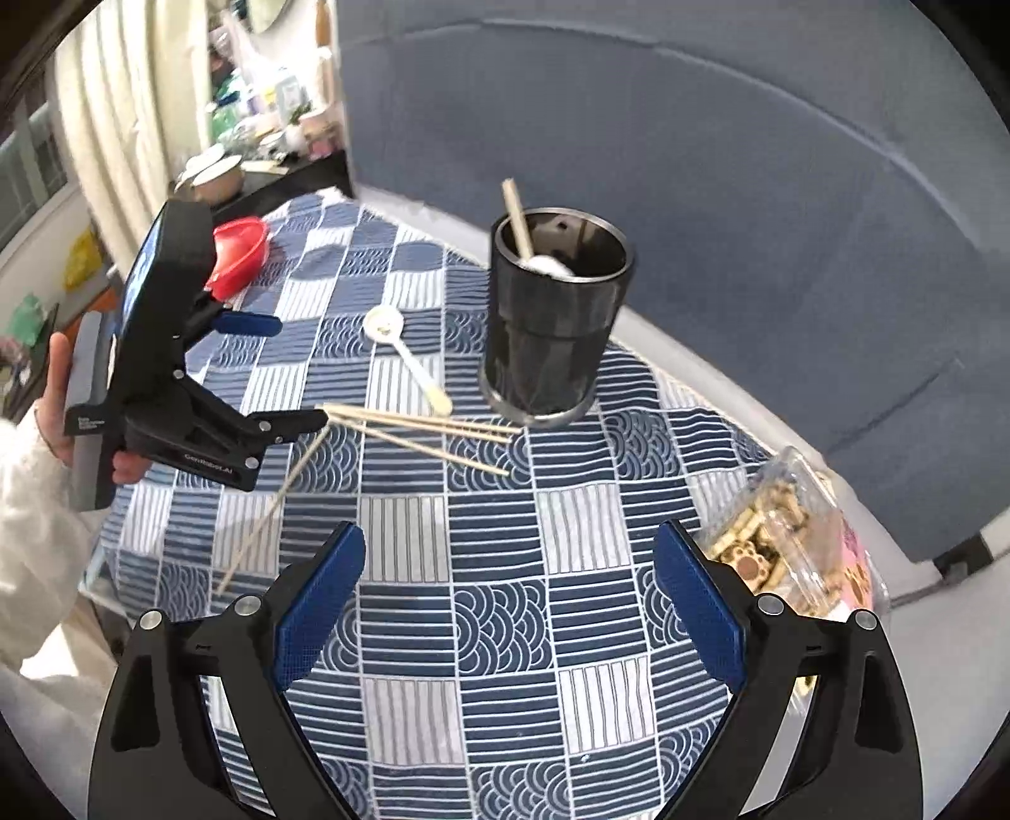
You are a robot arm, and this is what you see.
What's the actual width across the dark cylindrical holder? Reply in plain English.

Side to side, the width of the dark cylindrical holder is about 0.091 m.

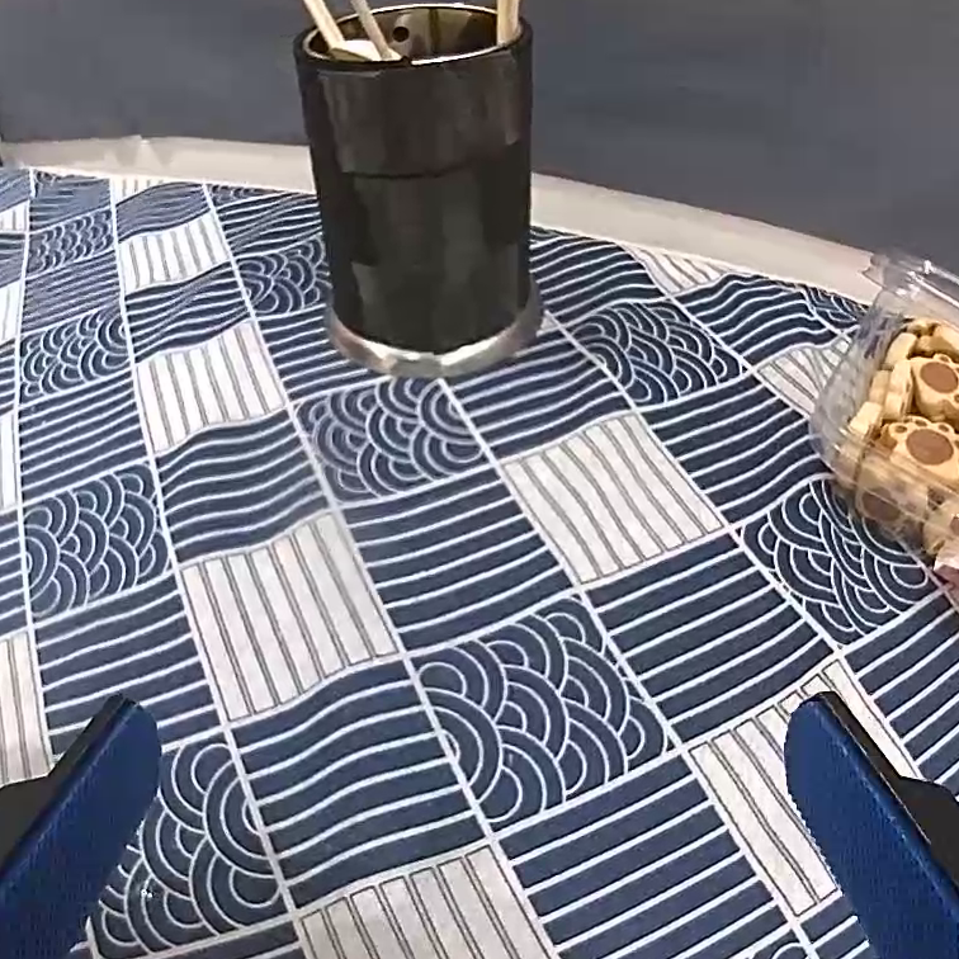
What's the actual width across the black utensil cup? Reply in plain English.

Side to side, the width of the black utensil cup is about 0.096 m.

